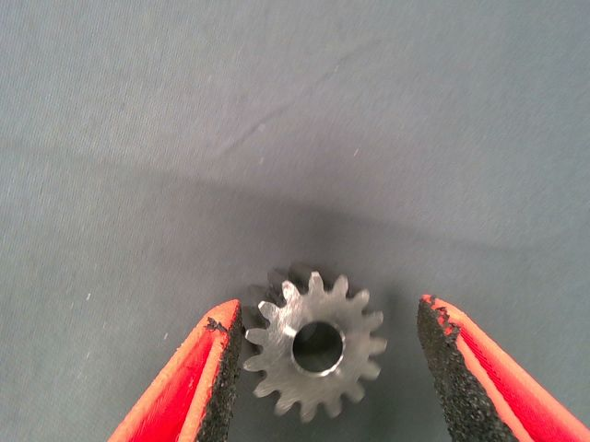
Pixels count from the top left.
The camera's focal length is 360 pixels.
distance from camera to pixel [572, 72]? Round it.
15cm
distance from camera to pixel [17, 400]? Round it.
11cm
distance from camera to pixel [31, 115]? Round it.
11cm
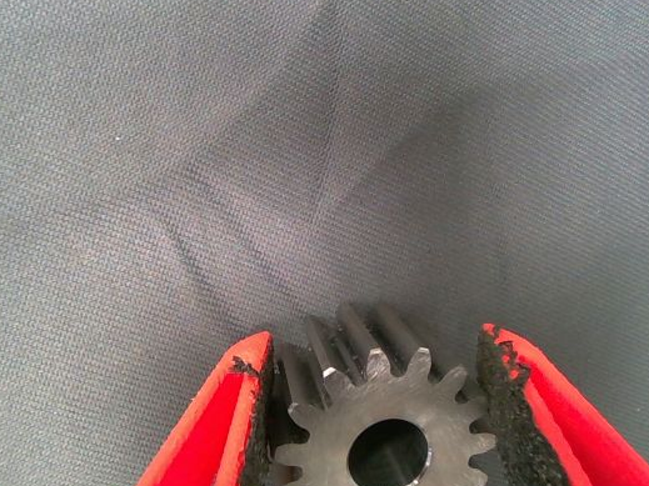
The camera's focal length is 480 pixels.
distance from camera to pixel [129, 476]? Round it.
11cm
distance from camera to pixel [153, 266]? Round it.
10cm
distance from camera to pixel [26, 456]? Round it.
11cm
